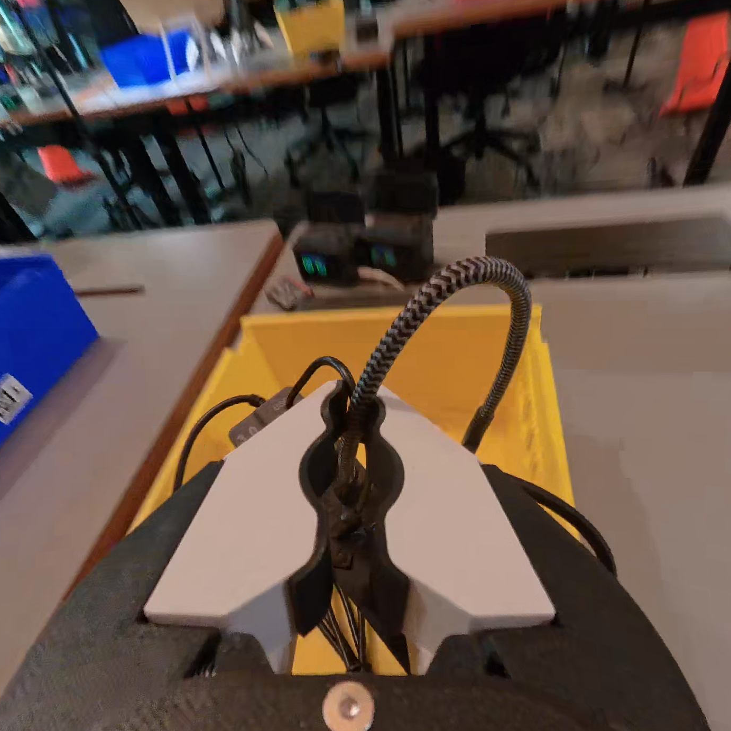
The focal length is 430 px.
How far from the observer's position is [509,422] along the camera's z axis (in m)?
0.326

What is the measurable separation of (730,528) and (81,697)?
13.65 inches

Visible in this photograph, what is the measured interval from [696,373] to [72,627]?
0.433 meters

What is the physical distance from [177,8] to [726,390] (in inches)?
73.46

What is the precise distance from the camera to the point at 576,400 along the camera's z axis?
353 mm

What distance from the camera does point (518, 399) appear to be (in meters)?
0.303

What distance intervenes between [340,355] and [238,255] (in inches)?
14.28

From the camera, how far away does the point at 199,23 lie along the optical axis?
5.084 feet

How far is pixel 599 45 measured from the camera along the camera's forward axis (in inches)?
136.39

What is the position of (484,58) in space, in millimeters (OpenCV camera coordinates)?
(474, -1189, 1883)

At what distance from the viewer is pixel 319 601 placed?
0.068 metres

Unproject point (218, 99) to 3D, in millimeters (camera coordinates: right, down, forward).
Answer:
(-540, -951, 1692)

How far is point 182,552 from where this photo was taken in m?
0.069

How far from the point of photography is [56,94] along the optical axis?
1.841 metres

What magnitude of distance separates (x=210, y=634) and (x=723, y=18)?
3.351 metres

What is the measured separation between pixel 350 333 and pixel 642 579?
245 millimetres

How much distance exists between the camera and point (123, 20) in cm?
219.1

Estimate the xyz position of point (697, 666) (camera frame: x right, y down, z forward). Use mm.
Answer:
(177, 162, 211)
